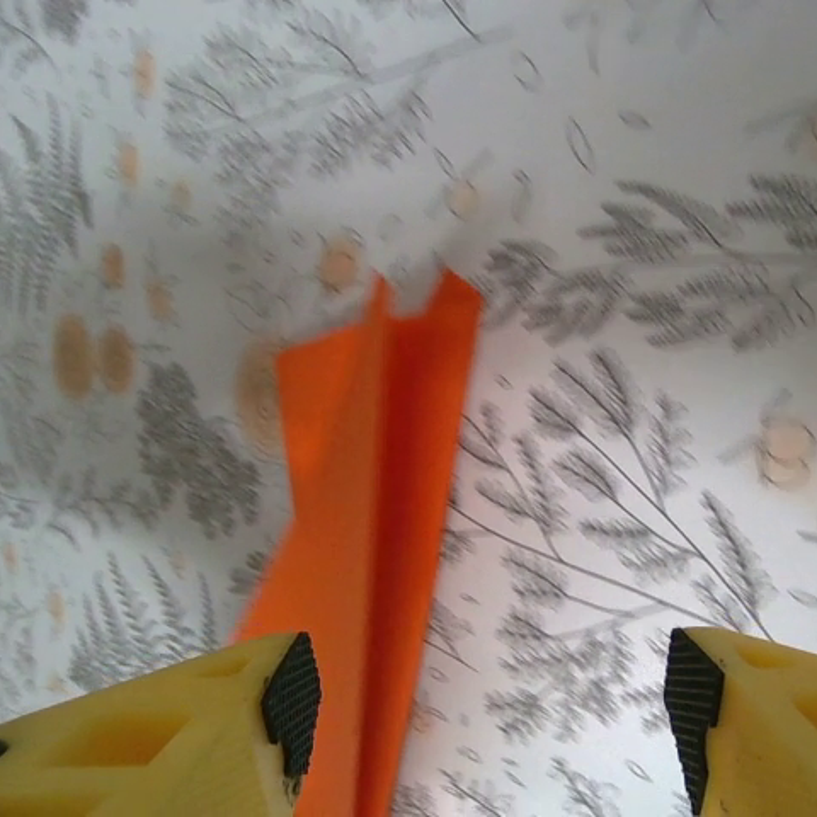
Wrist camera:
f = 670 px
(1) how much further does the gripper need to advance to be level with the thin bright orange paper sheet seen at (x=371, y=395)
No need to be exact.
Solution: 10cm
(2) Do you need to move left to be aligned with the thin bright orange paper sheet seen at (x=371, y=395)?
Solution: yes
